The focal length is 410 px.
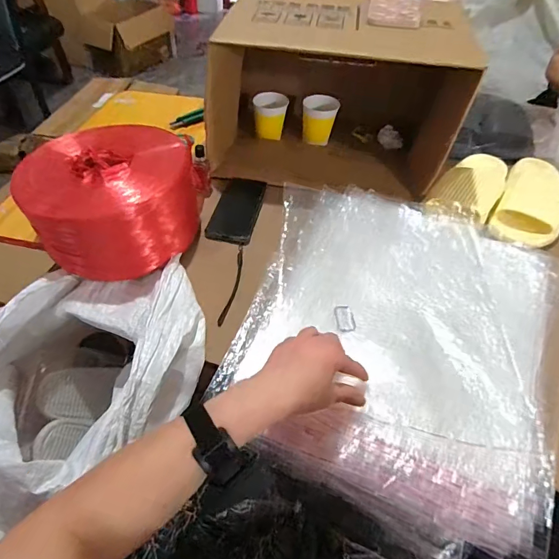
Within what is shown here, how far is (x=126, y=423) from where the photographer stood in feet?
1.481

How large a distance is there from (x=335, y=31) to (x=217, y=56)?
0.638 feet

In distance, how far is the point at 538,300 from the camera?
60.4cm

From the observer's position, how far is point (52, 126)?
4.241ft

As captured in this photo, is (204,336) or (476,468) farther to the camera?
(204,336)

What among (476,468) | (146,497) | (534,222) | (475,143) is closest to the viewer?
(146,497)

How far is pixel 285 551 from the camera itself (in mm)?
499

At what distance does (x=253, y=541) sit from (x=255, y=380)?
0.244 metres

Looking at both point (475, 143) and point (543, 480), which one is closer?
point (543, 480)

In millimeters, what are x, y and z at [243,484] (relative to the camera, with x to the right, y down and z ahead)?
(-49, 264, 514)

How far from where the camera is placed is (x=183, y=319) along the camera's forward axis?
0.528 meters

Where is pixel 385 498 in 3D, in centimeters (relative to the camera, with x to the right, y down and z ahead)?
(11.2, 23.7, 45.0)

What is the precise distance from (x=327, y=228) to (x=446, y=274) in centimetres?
18.4

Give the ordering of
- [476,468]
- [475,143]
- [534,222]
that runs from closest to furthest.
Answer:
[476,468]
[534,222]
[475,143]

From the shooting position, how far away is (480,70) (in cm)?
63.4

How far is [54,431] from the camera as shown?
58.8 centimetres

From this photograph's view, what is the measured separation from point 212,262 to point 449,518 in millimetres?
445

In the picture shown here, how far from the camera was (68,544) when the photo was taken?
0.958 feet

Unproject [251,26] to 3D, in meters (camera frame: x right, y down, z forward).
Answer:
(-0.050, -0.412, 0.670)

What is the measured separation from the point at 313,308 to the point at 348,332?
0.183ft

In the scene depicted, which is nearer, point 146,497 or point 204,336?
point 146,497

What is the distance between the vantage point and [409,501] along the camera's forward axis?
1.453 ft

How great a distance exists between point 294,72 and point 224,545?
2.888 ft
